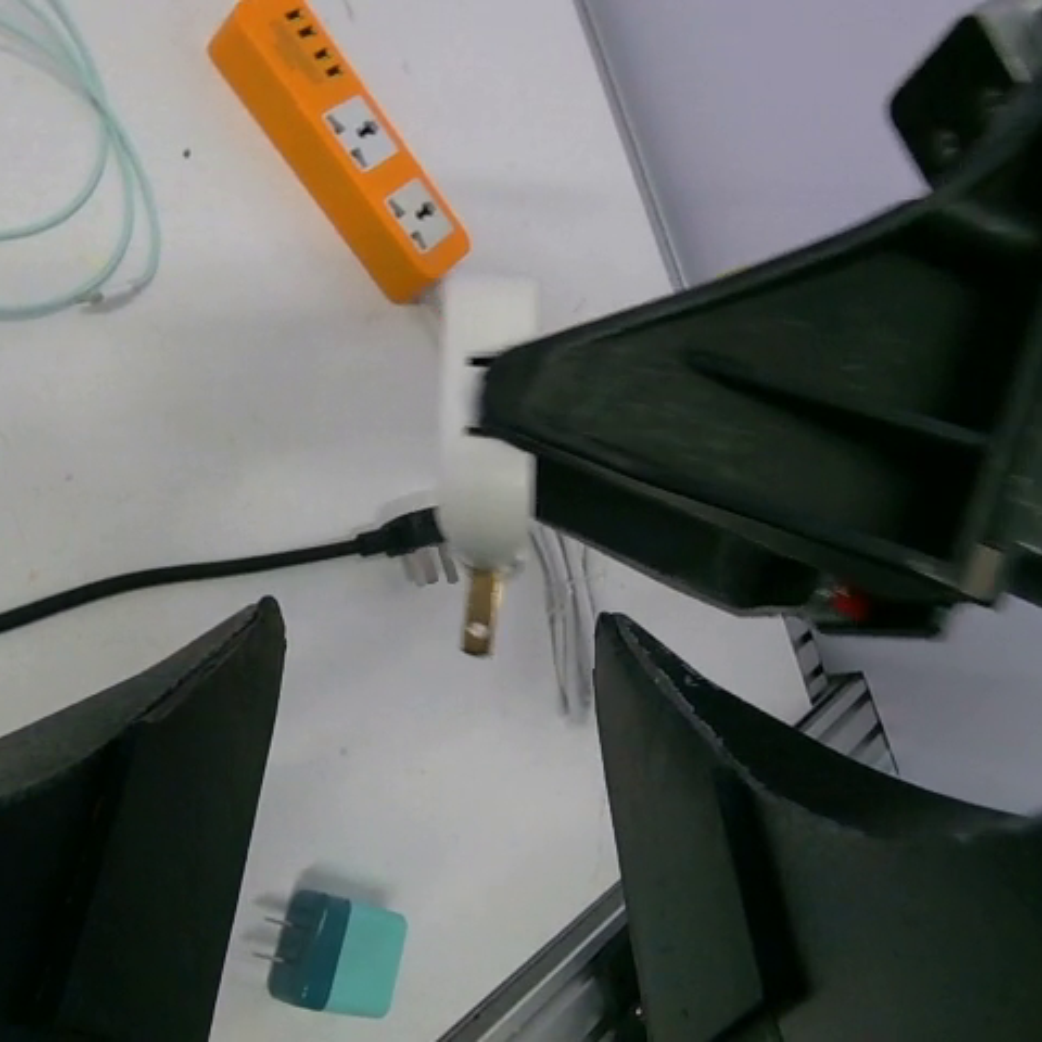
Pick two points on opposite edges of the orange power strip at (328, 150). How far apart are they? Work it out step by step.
Actual size ≈ 5.5 cm
Edges: (298, 173), (380, 112)
Apparent size = √((380 − 298)² + (173 − 112)²) = 102 px
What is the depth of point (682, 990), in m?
0.089
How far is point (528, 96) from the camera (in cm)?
58.8
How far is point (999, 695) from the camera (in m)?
0.644
